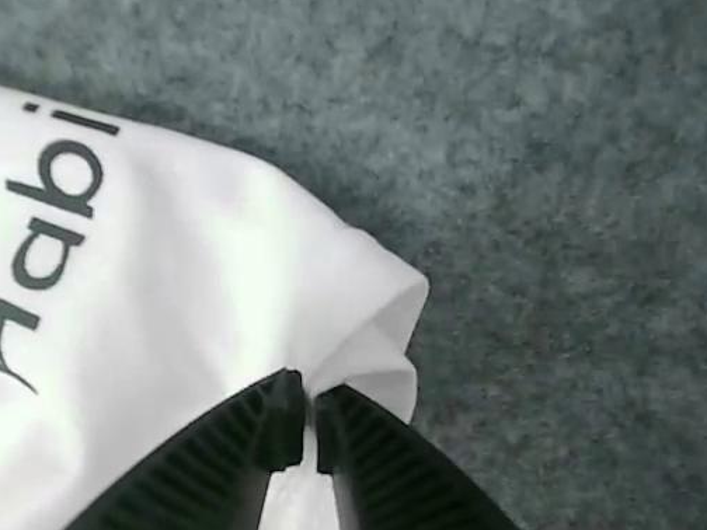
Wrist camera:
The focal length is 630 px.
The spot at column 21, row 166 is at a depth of 112 millimetres.
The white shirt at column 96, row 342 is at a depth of 115 millimetres.
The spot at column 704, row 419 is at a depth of 144 millimetres.
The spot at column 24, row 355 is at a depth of 114 millimetres.
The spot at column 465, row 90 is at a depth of 132 millimetres.
